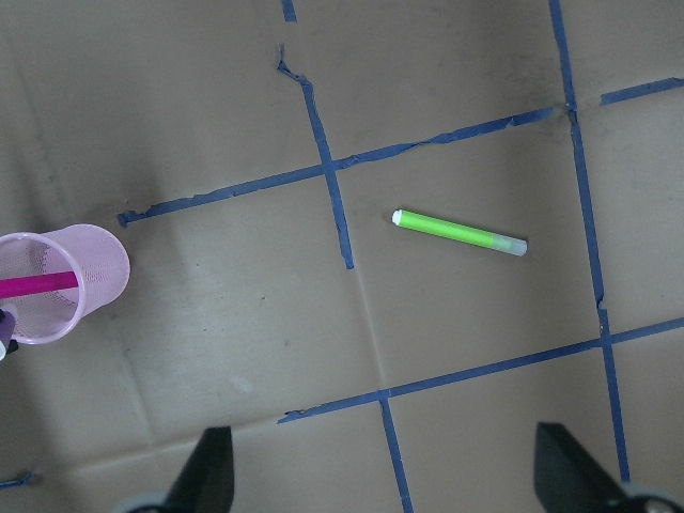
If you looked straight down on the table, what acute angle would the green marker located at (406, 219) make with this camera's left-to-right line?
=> Roughly 14 deg
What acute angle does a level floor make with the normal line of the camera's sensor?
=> Roughly 80 deg
